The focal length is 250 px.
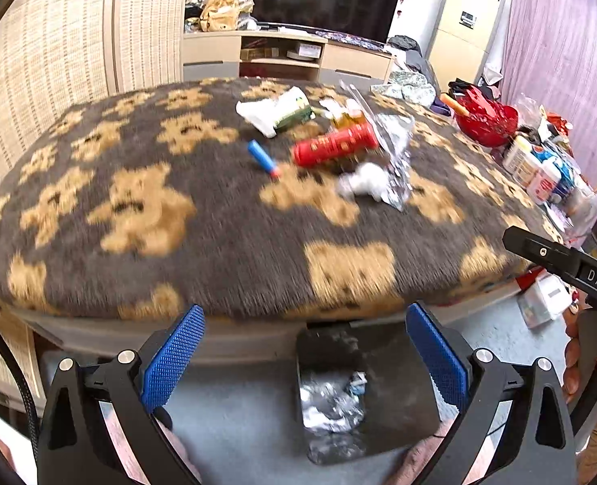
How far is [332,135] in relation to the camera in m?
0.247

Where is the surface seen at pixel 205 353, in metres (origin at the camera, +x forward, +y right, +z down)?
(0.395, -0.167, 0.199)

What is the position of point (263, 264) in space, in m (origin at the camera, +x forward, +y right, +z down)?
(0.188, -0.027, 0.017)

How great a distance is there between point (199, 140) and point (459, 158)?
44.8cm

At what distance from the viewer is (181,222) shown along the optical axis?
20.0 cm

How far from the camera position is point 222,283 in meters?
0.174

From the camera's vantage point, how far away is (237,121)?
1.083 ft

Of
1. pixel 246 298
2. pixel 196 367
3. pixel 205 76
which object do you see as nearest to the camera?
pixel 246 298

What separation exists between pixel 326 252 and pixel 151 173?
207mm

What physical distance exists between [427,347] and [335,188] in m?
0.201

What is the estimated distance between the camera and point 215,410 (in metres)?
0.408

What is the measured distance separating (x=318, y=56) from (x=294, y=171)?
147.8 cm

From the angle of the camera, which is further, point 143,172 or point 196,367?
point 196,367

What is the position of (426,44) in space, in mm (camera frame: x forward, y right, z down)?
(1422, 1100, -1716)

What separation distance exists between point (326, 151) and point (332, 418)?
1.557ft

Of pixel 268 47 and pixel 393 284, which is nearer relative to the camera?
pixel 393 284

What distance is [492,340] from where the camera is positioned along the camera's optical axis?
1.860 ft

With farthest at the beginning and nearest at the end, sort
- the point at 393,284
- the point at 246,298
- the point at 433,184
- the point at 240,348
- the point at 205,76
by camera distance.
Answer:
the point at 205,76, the point at 240,348, the point at 433,184, the point at 393,284, the point at 246,298

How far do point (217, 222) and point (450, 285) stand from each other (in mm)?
237

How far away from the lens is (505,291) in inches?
25.09

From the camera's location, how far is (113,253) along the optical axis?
168 mm

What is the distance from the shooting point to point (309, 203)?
0.237 metres

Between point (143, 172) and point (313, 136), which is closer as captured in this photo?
point (143, 172)
